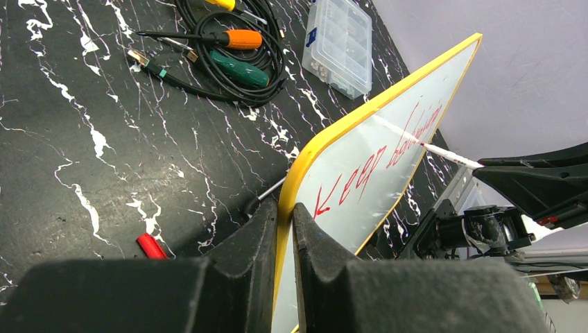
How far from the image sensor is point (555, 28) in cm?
58.5

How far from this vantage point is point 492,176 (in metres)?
0.35

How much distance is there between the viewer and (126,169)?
0.30m

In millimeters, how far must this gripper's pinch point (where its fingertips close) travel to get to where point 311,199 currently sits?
17

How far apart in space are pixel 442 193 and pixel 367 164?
56.6cm

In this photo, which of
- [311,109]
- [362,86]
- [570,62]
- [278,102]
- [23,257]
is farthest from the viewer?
[570,62]

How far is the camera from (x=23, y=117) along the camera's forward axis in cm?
26.2

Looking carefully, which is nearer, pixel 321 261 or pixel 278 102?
pixel 321 261

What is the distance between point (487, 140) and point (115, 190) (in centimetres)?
80.9

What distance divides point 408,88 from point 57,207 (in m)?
0.30

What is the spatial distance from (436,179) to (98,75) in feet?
2.21

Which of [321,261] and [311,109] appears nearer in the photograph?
[321,261]

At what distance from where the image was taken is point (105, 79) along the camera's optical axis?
12.30 inches

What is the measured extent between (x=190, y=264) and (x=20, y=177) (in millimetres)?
305

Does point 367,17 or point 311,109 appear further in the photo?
point 367,17

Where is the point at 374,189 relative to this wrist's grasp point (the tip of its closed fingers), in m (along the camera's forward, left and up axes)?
(0.131, -0.082, -0.001)

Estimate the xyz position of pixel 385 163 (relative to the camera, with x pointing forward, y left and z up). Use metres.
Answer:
(0.261, -0.084, 0.005)

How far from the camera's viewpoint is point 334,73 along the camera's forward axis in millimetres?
514

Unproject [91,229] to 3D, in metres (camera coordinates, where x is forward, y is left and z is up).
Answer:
(0.268, 0.178, -0.055)

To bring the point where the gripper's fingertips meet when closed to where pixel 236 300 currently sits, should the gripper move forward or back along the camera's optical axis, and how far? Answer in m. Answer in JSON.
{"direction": "back", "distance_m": 0.102}

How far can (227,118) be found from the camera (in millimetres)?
391

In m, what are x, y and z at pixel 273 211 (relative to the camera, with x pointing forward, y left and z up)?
(0.126, 0.006, -0.017)

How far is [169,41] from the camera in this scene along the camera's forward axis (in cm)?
36.9

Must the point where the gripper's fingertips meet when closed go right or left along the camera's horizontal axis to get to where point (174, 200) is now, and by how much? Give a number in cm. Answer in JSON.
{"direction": "left", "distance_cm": 12.0}

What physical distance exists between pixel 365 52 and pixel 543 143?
0.47 m

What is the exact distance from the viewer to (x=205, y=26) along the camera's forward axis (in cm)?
40.3

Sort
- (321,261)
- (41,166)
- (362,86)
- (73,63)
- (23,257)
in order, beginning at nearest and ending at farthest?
(321,261) → (23,257) → (41,166) → (73,63) → (362,86)
